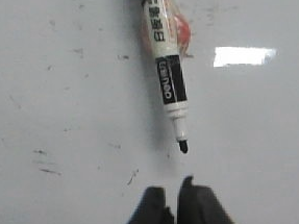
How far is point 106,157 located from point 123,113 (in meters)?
0.029

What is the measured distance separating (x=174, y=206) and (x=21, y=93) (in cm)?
11.9

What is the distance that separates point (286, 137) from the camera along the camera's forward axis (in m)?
0.314

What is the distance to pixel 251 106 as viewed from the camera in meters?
0.315

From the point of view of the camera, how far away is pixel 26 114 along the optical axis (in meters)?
0.325

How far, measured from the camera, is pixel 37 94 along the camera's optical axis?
324 mm

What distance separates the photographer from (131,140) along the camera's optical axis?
32.1cm

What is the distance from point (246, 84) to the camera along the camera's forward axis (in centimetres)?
31.5

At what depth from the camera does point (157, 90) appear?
319 millimetres

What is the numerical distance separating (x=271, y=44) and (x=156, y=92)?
7.7 centimetres

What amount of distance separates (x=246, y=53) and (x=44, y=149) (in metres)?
0.140

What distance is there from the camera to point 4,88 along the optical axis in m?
0.325

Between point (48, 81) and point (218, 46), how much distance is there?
10.8cm

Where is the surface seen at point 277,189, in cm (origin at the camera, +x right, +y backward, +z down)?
(8.0, -31.6, 4.9)

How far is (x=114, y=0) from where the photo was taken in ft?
1.045

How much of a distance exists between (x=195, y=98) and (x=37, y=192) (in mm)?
115

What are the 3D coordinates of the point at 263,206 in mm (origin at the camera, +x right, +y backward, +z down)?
(72, -317, 59)

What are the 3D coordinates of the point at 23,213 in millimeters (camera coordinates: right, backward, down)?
(-79, -328, 63)
